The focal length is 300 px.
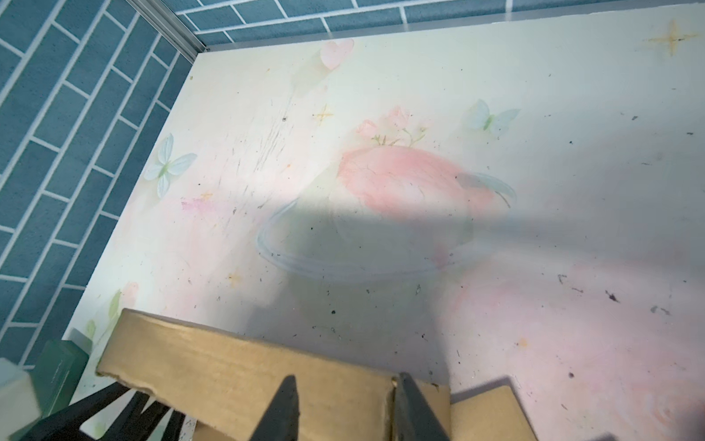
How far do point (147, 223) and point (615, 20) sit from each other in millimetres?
619

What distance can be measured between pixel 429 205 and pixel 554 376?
0.509 feet

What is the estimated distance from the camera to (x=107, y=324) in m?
0.42

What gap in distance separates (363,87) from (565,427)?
0.36 meters

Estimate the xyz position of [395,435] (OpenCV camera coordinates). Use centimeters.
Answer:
(1.4, 6.8, 10.2)

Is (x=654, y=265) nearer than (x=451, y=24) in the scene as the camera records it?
Yes

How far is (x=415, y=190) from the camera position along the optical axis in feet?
1.00

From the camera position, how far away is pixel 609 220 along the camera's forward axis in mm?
238

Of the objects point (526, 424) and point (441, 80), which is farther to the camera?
point (441, 80)

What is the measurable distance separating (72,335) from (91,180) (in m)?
0.24

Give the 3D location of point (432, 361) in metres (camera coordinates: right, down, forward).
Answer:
(0.065, 0.109, 0.251)

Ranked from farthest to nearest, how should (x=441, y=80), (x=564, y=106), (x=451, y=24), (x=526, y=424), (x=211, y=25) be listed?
(x=211, y=25) → (x=451, y=24) → (x=441, y=80) → (x=564, y=106) → (x=526, y=424)

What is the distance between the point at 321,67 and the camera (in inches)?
16.49

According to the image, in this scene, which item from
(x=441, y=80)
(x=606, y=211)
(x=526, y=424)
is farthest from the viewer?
(x=441, y=80)

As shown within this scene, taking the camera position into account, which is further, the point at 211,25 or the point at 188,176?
the point at 211,25

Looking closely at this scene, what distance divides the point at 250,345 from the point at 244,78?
17.53 inches

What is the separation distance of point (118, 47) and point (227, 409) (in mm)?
615

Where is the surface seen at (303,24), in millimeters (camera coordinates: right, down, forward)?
(-79, -292, 473)

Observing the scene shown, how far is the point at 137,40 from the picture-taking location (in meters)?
0.52

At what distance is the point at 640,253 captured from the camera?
224 mm

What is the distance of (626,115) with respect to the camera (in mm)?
257

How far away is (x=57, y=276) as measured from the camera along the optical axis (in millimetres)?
480

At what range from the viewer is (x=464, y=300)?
0.843 ft
